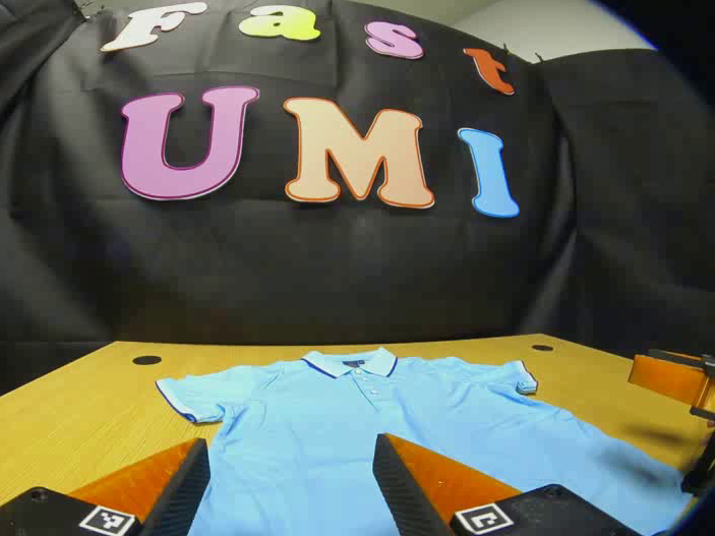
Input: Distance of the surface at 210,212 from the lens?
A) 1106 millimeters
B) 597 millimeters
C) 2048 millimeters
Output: B
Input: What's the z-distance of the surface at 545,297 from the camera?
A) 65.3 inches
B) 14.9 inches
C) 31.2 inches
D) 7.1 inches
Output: C
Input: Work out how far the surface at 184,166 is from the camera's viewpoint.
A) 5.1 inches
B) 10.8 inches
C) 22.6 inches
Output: C
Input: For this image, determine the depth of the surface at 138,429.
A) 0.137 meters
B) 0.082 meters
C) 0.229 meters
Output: C
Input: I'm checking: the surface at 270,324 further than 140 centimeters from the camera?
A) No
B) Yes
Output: A
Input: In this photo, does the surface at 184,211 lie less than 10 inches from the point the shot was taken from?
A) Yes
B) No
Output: B
